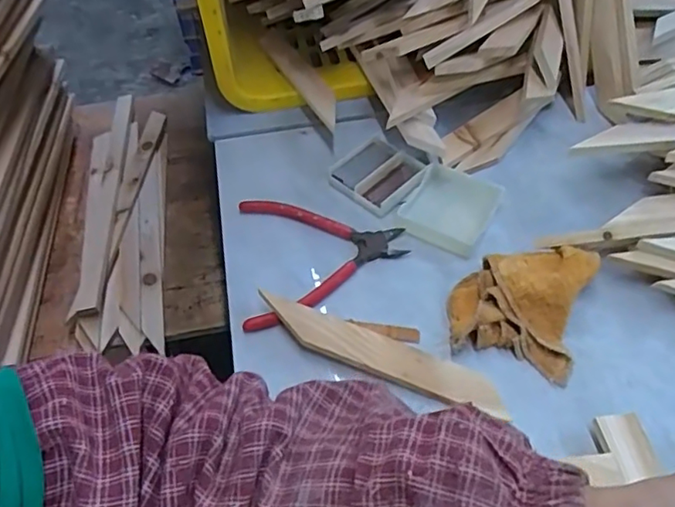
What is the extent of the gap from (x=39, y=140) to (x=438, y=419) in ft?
2.507

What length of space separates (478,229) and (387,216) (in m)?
0.079

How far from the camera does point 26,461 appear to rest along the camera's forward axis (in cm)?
19.3

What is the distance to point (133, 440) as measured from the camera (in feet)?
0.693

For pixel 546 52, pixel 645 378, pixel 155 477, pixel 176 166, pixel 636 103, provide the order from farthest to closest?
pixel 176 166 > pixel 546 52 > pixel 636 103 > pixel 645 378 > pixel 155 477

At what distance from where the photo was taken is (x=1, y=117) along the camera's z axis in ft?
2.129

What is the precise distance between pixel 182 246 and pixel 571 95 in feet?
1.781

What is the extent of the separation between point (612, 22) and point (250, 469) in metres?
0.567

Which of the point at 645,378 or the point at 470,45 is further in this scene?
the point at 470,45

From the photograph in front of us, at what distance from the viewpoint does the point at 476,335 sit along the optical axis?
0.425m

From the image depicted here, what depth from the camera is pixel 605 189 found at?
1.754 ft

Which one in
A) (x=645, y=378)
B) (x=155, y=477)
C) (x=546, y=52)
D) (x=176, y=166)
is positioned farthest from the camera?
(x=176, y=166)

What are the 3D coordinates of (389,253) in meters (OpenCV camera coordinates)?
(0.043, 0.000, 0.488)

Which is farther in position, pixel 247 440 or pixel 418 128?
pixel 418 128

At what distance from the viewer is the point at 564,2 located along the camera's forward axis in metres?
0.592

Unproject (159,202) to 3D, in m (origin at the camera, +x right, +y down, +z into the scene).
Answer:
(-0.264, -0.076, 0.854)

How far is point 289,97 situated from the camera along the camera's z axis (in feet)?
1.998

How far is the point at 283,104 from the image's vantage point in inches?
23.93

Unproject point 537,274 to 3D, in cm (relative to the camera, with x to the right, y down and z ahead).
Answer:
(14.7, 1.6, 43.2)

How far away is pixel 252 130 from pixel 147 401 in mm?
409

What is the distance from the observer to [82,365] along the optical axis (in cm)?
22.9

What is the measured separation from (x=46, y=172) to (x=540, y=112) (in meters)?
0.664
